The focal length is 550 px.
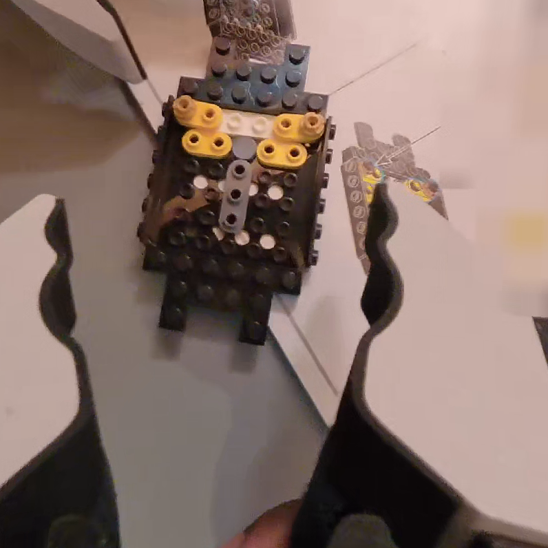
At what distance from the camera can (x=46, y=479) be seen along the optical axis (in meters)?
0.067

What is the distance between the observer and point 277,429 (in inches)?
6.79

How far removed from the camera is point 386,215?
0.119 metres

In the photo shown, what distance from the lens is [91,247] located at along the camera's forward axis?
0.178 m

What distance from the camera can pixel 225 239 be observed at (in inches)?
6.79

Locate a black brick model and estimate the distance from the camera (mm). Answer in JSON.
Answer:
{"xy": [238, 215], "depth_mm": 170}
